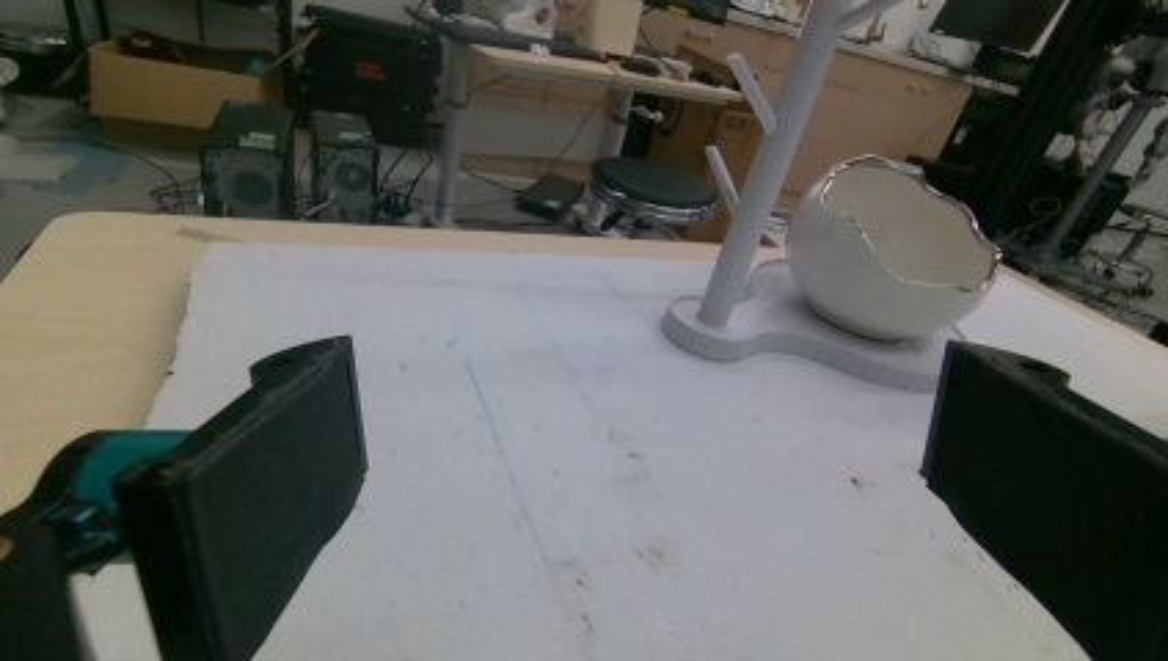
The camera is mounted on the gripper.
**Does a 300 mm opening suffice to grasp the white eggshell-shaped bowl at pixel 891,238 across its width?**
Yes.

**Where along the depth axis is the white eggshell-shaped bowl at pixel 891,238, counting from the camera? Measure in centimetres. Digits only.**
44.7

